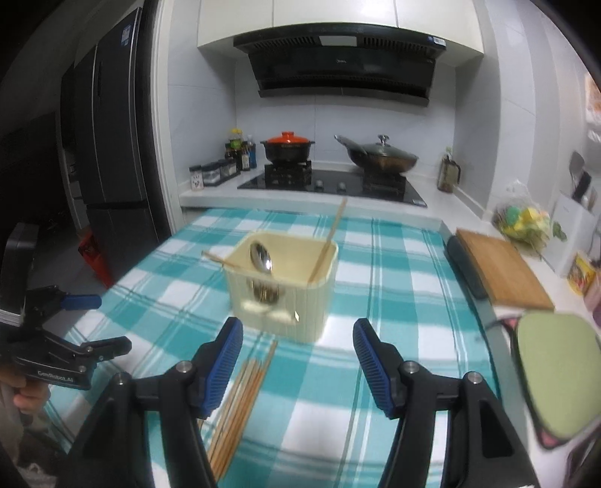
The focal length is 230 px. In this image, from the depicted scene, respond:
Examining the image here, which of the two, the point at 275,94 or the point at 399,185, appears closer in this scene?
the point at 399,185

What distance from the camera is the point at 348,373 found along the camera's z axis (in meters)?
0.30

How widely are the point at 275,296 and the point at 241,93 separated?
130.0 centimetres

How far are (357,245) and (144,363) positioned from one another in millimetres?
559

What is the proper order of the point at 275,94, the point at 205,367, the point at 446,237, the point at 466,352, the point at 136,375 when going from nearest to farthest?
the point at 205,367
the point at 136,375
the point at 466,352
the point at 446,237
the point at 275,94

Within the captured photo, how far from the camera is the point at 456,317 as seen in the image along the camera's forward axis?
14.61 inches

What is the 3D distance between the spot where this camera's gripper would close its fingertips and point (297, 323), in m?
0.21

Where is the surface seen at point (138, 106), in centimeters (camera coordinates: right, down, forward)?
(-62.6, -60.9, 59.6)

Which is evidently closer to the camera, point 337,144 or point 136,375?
point 136,375

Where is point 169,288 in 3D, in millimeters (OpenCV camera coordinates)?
(-286, 64, 461)

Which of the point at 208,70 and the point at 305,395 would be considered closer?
the point at 305,395

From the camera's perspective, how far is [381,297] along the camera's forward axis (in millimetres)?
434

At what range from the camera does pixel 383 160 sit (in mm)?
763

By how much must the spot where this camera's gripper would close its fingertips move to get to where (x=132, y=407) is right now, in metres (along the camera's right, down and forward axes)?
(-0.061, 0.018, -0.074)

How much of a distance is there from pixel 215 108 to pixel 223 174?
0.39 meters

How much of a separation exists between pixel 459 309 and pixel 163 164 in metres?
1.04

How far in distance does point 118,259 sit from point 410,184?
69.16 inches

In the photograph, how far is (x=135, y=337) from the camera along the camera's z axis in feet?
1.11

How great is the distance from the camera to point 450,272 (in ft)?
1.64

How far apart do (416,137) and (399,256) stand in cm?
84.2

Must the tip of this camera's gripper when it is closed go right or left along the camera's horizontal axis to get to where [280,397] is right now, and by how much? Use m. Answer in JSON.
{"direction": "left", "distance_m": 0.023}

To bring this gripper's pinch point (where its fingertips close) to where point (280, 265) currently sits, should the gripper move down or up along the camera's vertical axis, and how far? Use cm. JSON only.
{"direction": "up", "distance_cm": 2.5}

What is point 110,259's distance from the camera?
1252 millimetres

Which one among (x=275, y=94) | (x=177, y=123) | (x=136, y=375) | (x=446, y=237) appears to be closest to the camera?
(x=136, y=375)

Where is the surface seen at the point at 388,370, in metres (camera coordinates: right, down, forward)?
(0.036, 0.044, 0.078)

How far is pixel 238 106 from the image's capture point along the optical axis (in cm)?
111.1

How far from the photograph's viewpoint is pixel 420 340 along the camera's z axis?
0.34 meters
